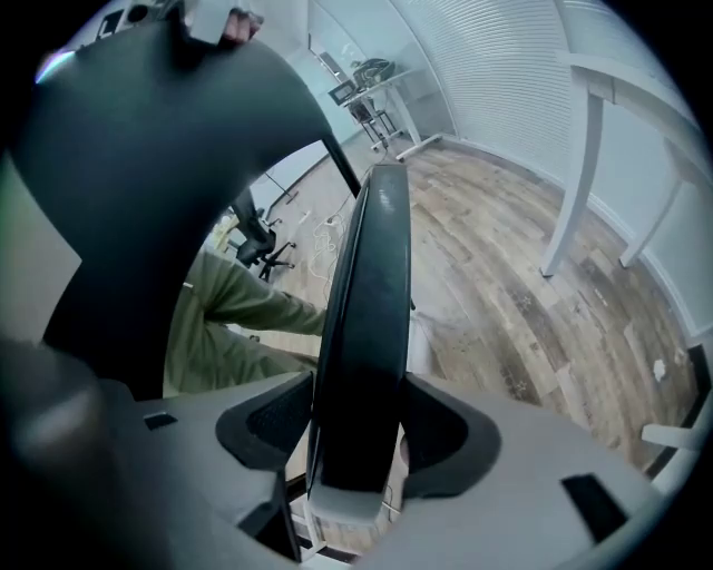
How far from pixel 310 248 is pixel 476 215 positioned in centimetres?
151.2

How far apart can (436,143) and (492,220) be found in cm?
140.0

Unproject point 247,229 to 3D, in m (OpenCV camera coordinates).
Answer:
(-1.042, -0.572, 1.400)

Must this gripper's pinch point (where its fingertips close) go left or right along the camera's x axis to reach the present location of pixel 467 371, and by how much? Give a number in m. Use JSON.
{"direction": "right", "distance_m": 0.452}

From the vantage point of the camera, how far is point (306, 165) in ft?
11.775

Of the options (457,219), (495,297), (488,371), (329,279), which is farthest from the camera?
(329,279)

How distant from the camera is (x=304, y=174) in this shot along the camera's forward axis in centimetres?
375.3

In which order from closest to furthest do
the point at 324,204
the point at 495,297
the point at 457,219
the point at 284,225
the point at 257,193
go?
the point at 495,297, the point at 457,219, the point at 324,204, the point at 284,225, the point at 257,193

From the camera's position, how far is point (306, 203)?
8.481 ft

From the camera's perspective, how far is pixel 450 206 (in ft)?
3.129

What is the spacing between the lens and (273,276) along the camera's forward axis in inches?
78.31

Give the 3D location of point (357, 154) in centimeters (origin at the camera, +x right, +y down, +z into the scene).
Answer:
(1.1, -240.4, 251.0)

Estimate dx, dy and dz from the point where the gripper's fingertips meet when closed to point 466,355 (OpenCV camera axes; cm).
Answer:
(45.8, 22.0, 48.6)

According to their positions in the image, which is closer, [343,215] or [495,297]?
[495,297]

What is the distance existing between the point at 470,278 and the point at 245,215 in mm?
1793

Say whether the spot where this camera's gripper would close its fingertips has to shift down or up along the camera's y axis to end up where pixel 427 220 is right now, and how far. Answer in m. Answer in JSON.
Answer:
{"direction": "up", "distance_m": 0.503}

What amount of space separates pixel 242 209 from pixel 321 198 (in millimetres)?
1313

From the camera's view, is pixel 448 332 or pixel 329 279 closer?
pixel 448 332

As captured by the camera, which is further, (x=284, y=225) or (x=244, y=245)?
(x=284, y=225)

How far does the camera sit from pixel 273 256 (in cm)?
194.2

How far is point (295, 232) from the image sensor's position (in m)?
2.229

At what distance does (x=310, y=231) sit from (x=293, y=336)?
128.0 centimetres

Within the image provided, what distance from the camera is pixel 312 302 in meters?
1.325

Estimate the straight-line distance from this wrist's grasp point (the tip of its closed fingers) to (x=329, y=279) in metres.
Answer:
1.245

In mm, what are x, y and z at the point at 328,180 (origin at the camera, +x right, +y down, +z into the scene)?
(-486, -1861, 2565)

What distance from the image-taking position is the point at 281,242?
7.805 feet

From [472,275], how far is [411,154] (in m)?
1.671
